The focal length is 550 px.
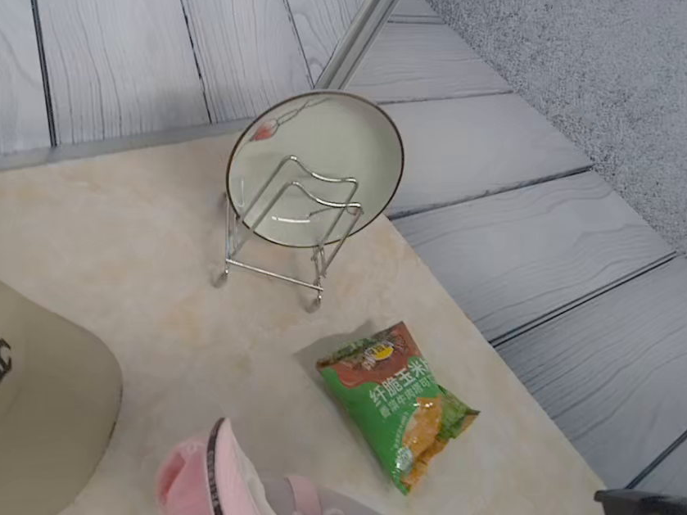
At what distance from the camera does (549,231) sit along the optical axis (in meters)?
0.746

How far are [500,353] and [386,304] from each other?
0.204m

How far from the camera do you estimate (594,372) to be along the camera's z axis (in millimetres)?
755

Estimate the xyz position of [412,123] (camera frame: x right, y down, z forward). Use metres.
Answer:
(0.083, -0.169, 0.796)

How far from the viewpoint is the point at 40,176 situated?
1.635 ft

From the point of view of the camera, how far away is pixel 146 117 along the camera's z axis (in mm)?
601

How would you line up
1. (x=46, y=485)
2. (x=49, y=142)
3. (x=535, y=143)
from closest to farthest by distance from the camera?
(x=46, y=485), (x=49, y=142), (x=535, y=143)

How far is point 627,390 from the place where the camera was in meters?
0.744

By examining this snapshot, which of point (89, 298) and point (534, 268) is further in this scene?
point (534, 268)

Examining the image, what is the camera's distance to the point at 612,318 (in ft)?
2.411

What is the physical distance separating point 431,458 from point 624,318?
11.76 inches

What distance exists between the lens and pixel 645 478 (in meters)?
0.758

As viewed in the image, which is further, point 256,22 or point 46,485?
point 256,22

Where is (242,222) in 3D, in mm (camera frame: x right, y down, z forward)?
(-108, -33, 568)

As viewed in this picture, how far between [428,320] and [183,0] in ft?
1.467

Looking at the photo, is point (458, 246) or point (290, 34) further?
point (458, 246)

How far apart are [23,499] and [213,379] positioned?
188 mm

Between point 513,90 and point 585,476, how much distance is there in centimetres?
43.7

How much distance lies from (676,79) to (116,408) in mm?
633

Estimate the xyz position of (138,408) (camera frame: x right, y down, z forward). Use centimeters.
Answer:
(-17.1, 11.8, 42.8)

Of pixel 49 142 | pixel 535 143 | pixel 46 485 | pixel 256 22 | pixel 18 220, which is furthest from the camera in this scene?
pixel 535 143

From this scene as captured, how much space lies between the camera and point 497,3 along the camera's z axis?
0.728 metres

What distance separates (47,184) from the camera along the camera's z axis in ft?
1.630
